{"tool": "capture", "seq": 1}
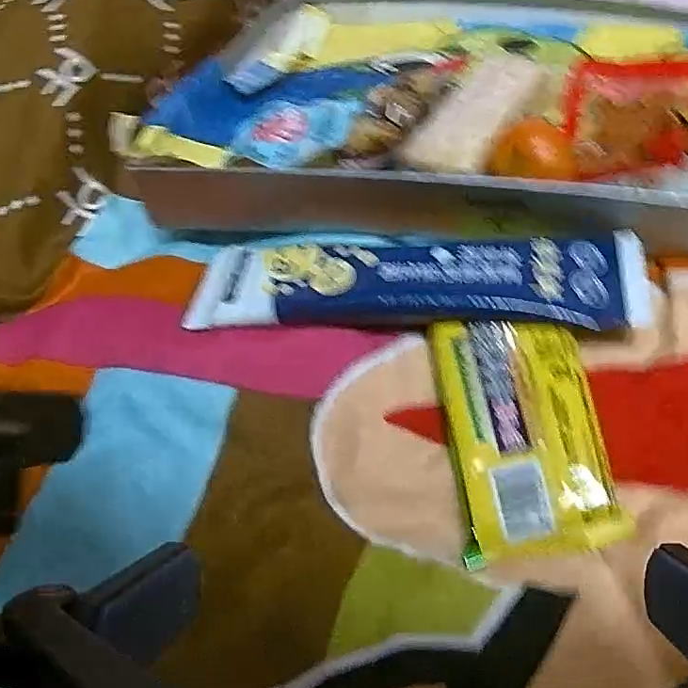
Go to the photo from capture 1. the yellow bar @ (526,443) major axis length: 8 centimeters
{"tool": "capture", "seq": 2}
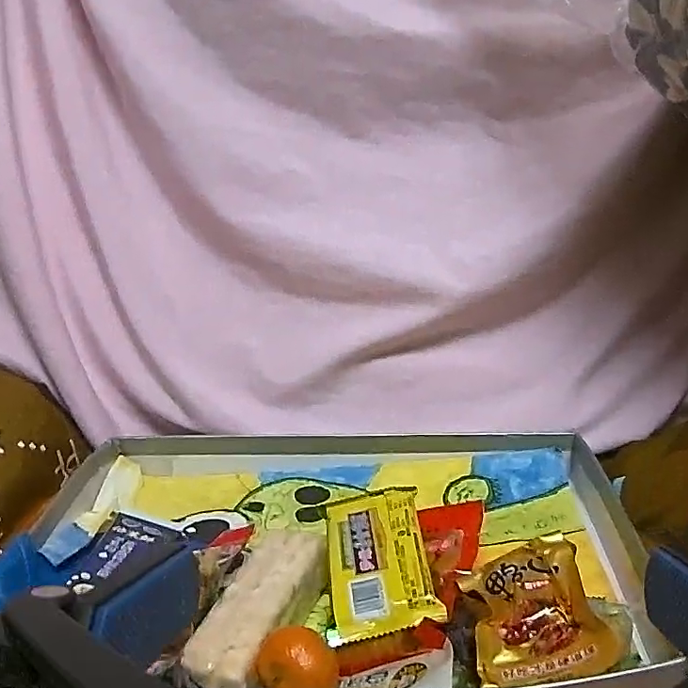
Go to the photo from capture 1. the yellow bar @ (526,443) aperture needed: 5 centimeters
